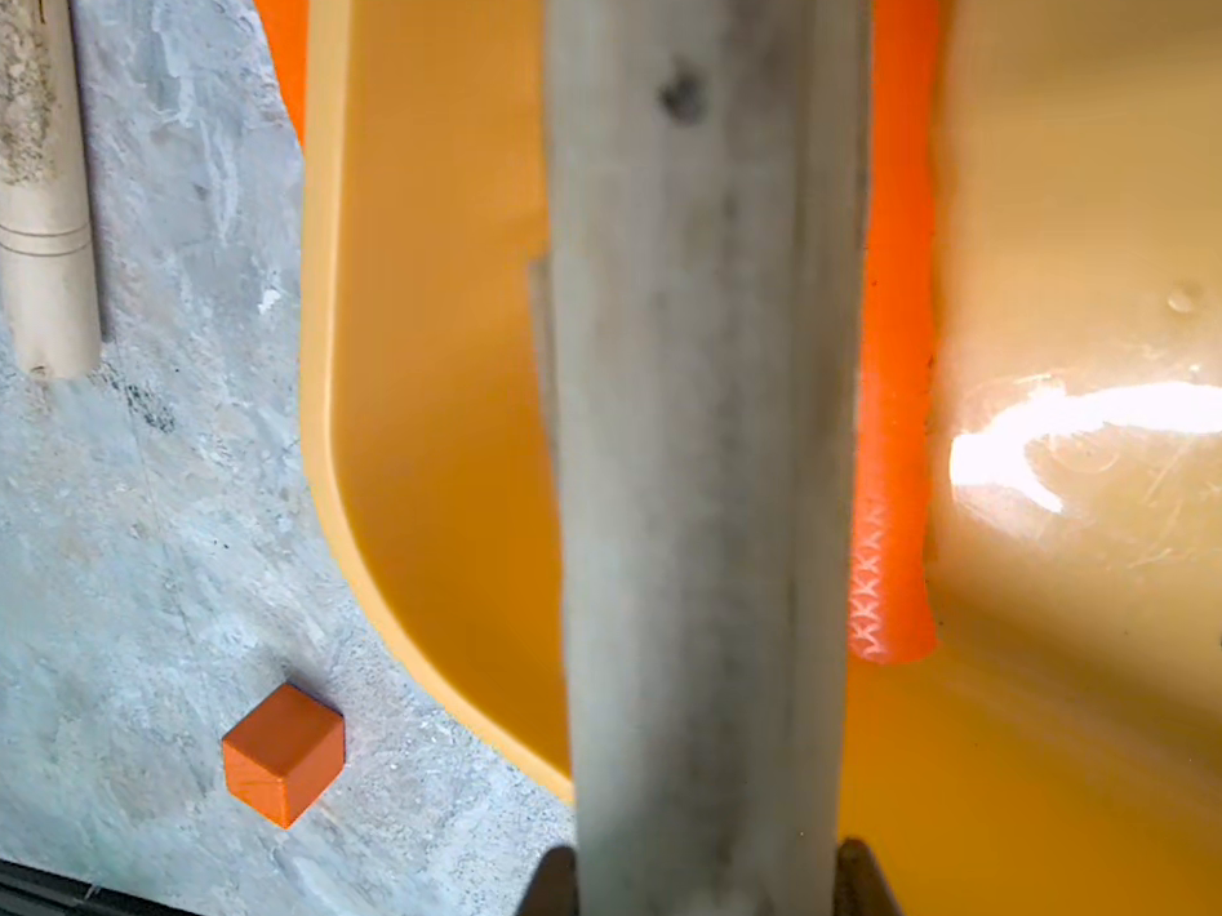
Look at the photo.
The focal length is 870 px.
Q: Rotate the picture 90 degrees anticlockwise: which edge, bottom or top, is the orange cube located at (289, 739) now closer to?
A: bottom
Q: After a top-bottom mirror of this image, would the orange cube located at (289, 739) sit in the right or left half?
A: left
